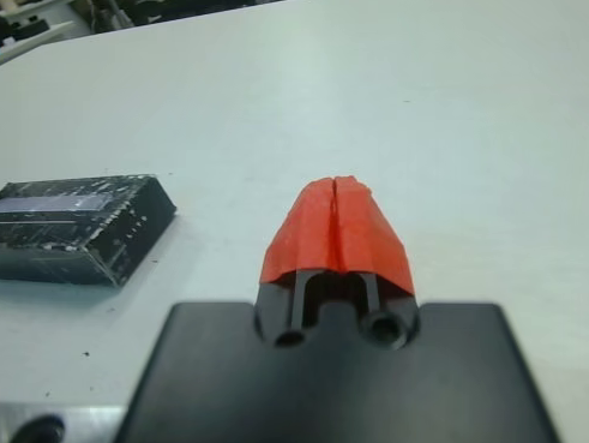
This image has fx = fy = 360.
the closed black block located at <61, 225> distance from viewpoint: 18 cm
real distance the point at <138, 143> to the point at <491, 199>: 26 cm
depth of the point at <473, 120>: 20 cm
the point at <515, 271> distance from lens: 12 cm
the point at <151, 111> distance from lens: 34 cm
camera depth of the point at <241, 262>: 16 cm
